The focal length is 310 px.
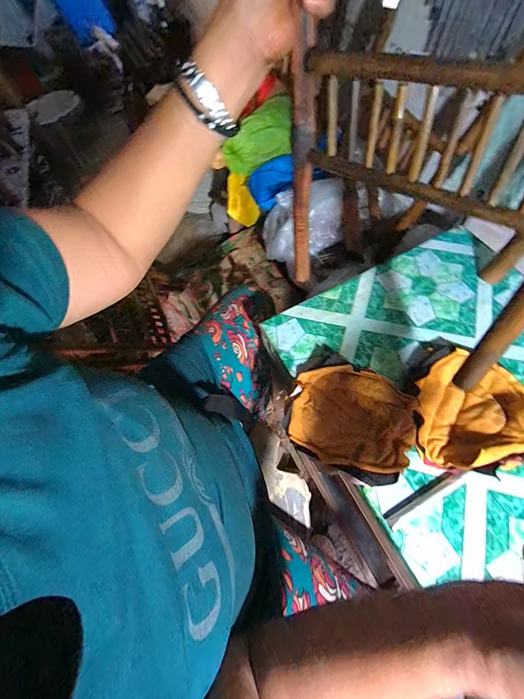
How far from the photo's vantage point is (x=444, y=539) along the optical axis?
0.357m

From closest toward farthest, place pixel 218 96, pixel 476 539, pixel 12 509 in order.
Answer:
1. pixel 12 509
2. pixel 218 96
3. pixel 476 539

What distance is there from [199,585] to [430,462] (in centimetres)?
30.1

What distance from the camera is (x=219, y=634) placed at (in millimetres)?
233

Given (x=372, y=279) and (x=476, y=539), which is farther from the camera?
(x=372, y=279)

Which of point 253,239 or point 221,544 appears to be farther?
point 253,239

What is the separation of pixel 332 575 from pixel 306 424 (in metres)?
0.222

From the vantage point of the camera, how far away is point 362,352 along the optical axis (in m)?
0.455

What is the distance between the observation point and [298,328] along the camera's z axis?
0.478 meters

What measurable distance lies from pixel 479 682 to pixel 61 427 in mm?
287

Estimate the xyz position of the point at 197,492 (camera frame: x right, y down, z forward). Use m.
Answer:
(-0.054, 0.119, 0.266)

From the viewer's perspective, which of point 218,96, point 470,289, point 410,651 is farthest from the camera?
point 470,289

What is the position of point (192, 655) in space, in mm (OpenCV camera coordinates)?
(-44, 192, 205)

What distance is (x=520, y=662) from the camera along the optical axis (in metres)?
0.169

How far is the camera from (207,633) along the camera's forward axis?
222 mm

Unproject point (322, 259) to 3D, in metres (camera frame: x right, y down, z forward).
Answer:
(0.142, -0.211, 0.703)

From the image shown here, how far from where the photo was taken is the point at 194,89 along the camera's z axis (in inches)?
9.88

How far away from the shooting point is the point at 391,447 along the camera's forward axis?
38.8cm

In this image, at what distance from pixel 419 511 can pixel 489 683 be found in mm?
193

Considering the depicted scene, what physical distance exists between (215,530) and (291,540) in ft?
0.852

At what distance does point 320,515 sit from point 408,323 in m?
0.628

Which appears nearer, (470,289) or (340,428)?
(340,428)

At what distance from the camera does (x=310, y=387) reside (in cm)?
43.1
